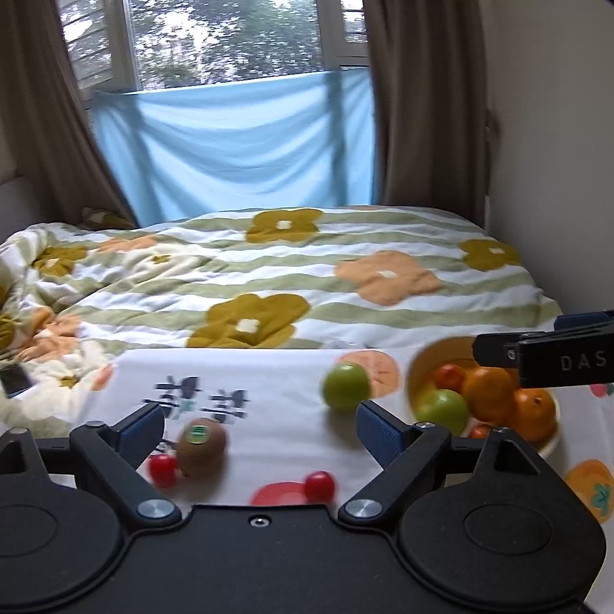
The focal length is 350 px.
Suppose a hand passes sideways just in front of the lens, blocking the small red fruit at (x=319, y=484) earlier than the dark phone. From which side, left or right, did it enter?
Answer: right
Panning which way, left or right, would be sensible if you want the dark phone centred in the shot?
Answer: left
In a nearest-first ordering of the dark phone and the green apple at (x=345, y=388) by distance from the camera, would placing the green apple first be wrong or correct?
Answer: correct
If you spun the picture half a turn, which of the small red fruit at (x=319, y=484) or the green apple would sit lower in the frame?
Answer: the green apple
